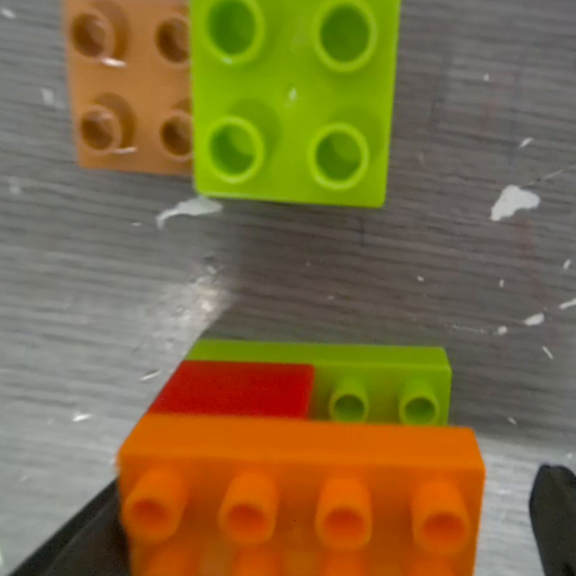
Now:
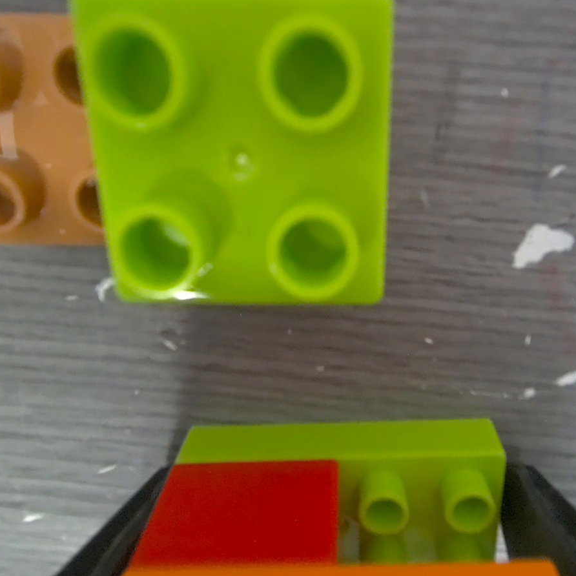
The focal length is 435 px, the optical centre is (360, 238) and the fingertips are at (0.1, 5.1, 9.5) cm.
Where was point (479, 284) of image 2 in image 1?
[462, 232]
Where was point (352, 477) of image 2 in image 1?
[326, 380]
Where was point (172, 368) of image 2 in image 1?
[211, 289]
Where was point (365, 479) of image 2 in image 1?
[336, 382]
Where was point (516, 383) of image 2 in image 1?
[491, 320]
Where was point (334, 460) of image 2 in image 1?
[311, 364]
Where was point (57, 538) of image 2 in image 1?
[99, 438]
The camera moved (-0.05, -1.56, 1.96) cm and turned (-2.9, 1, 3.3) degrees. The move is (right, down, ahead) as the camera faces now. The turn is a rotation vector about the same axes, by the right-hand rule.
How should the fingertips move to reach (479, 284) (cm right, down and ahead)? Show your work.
Match in image 1: (462, 232)
Lens distortion: small
Corrected for the turn = (462, 232) rotated by (2.9, -1, -3.3) degrees = (453, 204)
Disparity in y = 204 - 284 = -80 px
Pixels from centre = 204 - 238 = -34 px
Depth = (focal length · move down - pixels from centre · move ahead) / disparity = (435 · (-1.56) - (-34) · 1.96) / (-80) = (-678.6 - (-66.64)) / (-80) = -611.96 / (-80) = 7.6 cm
Right of the camera = (x - centre x) · depth / focal length = (479 - 360) · 7.6 / 435 = 2.1 cm
Down from the camera = (y - centre y) · depth / focal length = (284 - 238) · 7.6 / 435 = 0.8 cm
From the fingertips = (right, down, depth) - fingertips = (2.1, 0.8, 7.6) - (0.1, 5.1, 9.5) = (2.0, -4.3, -1.9) cm
Would the fingertips close on that exact spot? no
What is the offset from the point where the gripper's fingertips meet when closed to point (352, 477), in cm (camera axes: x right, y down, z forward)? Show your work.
Match in image 1: (326, 380)
Lens distortion: small
Corrected for the turn = (326, 380) rotated by (2.9, -1, -3.3) degrees = (326, 358)
Disparity in y = 358 - 477 = -119 px
Pixels from centre = 358 - 238 = 120 px
Depth = (focal length · move down - pixels from centre · move ahead) / disparity = (435 · (-1.56) - 120 · 1.96) / (-119) = (-678.6 - 235.2) / (-119) = -913.8 / (-119) = 7.7 cm
Right of the camera ≈ -0.1 cm
Down from the camera ≈ 3.9 cm
From the fingertips = (right, down, depth) - fingertips = (-0.1, 3.9, 7.7) - (0.1, 5.1, 9.5) = (-0.2, -1.2, -1.8) cm
Would the fingertips close on that exact spot? no
